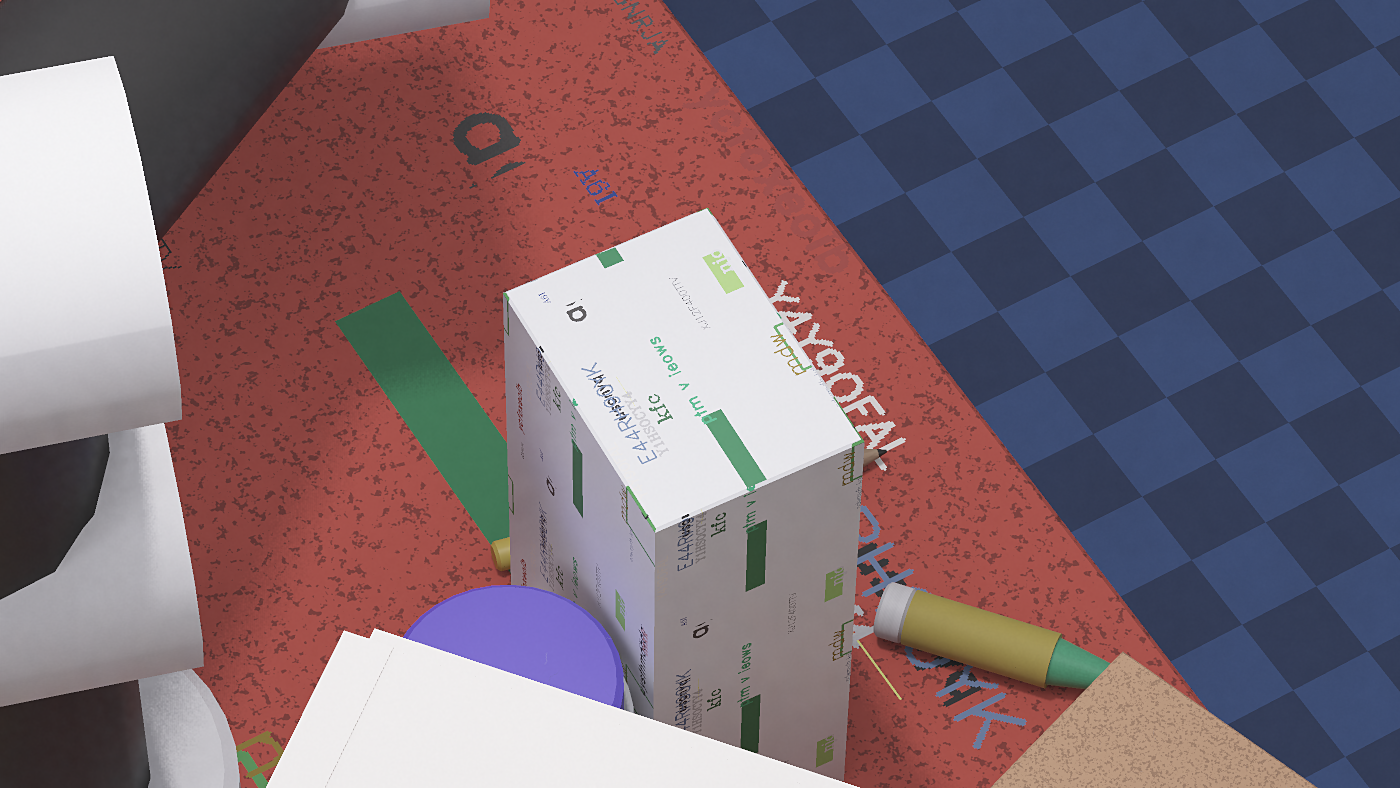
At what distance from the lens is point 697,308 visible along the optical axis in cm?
151.0

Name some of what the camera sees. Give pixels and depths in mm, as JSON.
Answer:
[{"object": "marker", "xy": [983, 639], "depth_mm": 1635}]

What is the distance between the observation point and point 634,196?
1746 millimetres

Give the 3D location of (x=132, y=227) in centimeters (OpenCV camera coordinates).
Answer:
(-13.3, -3.9, 132.9)

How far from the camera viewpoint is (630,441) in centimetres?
148.4

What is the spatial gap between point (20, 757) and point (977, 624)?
29.2 centimetres

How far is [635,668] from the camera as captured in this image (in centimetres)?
153.9

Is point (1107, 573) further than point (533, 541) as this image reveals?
Yes

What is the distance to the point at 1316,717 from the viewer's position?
2441mm

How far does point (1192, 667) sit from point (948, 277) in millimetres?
232

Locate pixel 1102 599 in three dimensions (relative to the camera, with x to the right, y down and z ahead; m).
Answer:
(0.118, 0.060, 1.662)

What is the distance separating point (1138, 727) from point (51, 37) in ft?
1.27

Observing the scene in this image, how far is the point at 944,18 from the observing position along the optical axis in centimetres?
266.3

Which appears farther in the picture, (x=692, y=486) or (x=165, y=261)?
(x=165, y=261)

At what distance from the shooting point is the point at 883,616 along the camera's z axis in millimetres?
1641

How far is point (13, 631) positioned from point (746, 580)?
0.651 ft

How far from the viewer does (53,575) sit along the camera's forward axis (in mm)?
1441

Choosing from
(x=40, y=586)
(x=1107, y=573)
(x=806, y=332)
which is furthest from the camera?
(x=1107, y=573)
